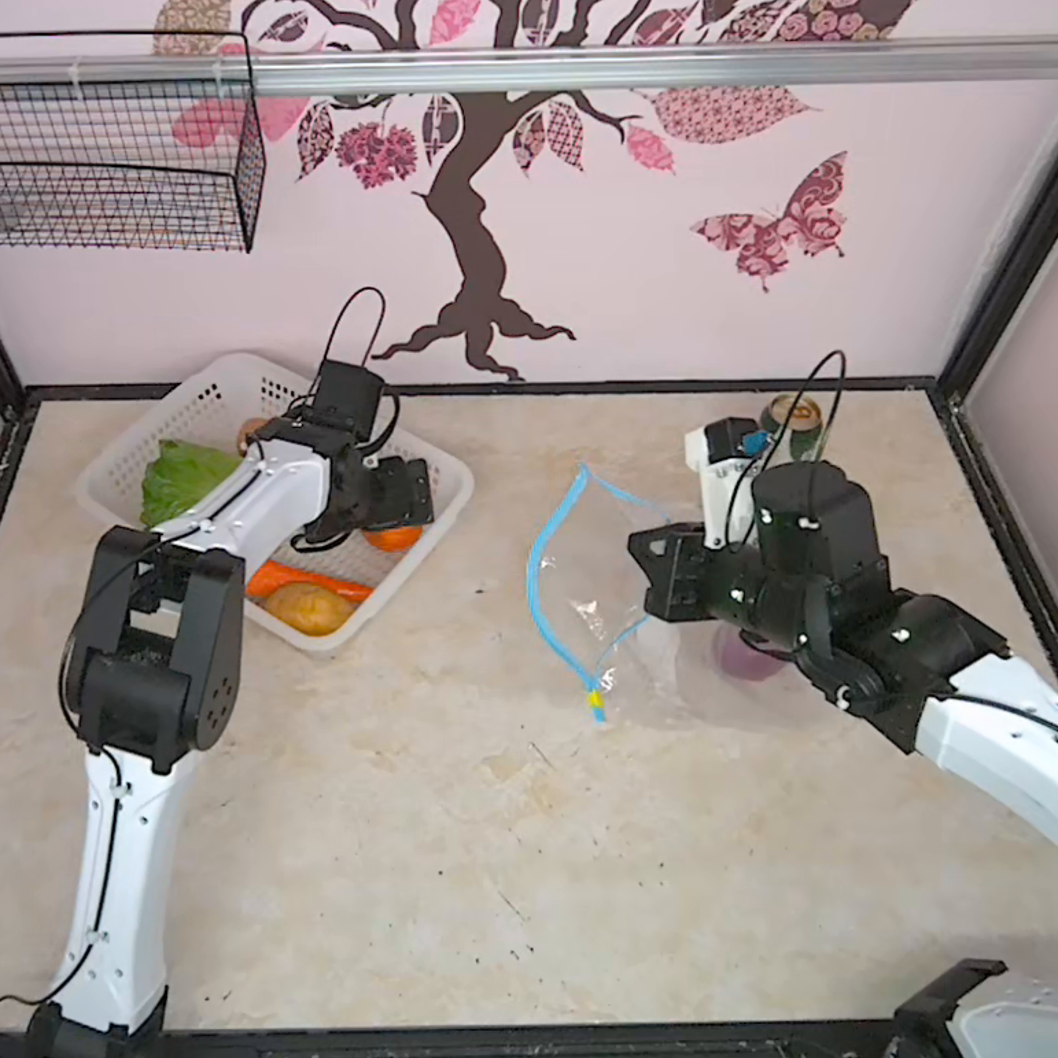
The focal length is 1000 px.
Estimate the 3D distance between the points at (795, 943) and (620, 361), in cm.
69.1
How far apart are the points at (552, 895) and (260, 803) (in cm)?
27.7
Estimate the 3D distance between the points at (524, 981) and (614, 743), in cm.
22.7
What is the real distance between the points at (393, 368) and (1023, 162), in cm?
73.9
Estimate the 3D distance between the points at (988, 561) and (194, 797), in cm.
86.2
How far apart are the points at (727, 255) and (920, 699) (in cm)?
72.4
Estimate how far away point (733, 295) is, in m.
1.188
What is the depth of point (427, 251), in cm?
112.8
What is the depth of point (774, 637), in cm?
65.4
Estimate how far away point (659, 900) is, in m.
0.860
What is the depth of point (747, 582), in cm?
67.0
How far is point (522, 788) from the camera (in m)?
0.918
